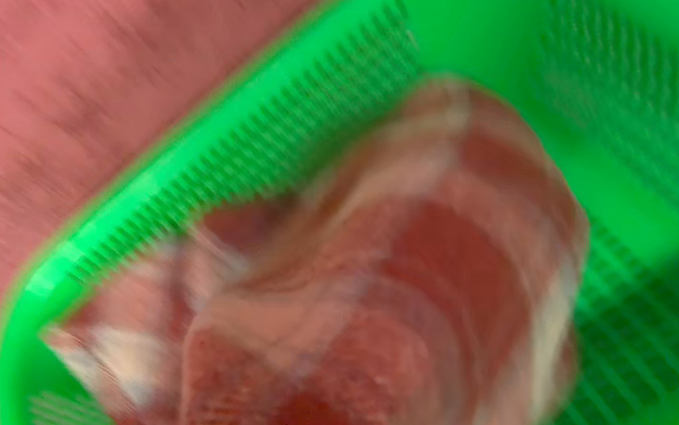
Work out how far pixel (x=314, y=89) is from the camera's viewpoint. ~31.9cm
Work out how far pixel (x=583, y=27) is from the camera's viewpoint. ~29.8cm
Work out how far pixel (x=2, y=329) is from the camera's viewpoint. ~29.4cm
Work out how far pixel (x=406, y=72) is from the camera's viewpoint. ~34.0cm
